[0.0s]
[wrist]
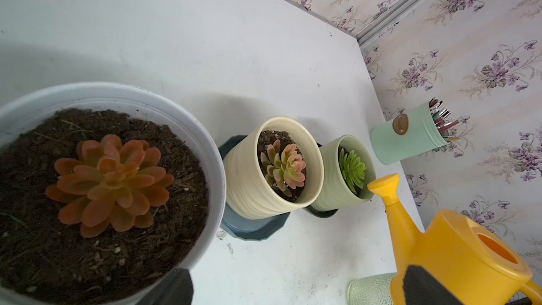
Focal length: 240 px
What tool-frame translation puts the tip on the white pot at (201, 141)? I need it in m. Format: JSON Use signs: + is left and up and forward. {"left_m": 0.08, "up_m": 0.00, "forward_m": 0.11}
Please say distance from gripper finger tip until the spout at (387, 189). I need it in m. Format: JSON {"value_m": 0.23}
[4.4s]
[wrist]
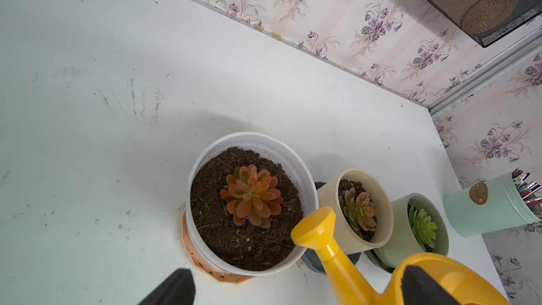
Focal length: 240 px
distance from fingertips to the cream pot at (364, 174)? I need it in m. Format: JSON {"value_m": 0.28}
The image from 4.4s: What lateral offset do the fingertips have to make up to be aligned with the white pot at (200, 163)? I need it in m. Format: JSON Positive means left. {"left_m": 0.09}
